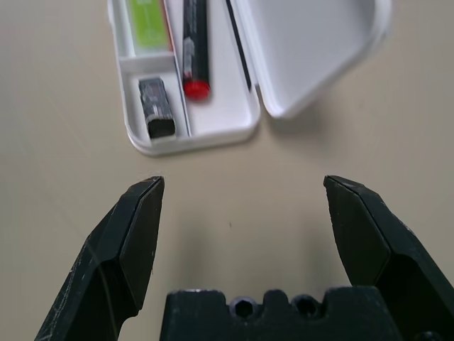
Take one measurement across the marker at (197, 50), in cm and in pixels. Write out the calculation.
Real span ≈ 1.7 cm
Opposite edges: (183, 50), (208, 50)
Span in the image = 208 - 183 = 25 px
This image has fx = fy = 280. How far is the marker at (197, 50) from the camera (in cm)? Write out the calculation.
Distance = focal length · real span / span in the image = 280 · 1.7 / 25 = 19.0 cm
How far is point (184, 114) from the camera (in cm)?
18.4
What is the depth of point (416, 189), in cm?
19.8
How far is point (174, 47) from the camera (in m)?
0.188
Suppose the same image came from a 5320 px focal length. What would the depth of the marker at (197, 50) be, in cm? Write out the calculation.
Distance = focal length · real span / span in the image = 5320 · 1.7 / 25 = 361.8 cm
